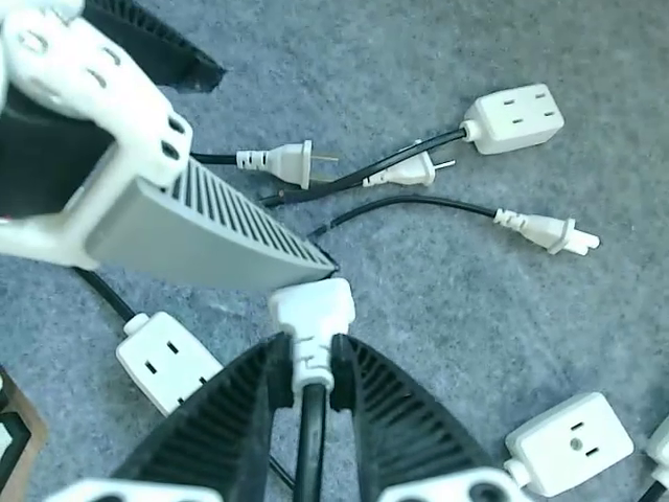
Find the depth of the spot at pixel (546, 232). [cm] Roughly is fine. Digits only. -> 26
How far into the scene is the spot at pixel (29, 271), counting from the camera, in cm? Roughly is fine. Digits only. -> 23
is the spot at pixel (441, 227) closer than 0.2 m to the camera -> no
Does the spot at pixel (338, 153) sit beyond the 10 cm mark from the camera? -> yes
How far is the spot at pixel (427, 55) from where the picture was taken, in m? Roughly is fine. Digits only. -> 0.30
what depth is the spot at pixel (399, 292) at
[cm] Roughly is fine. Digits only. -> 25
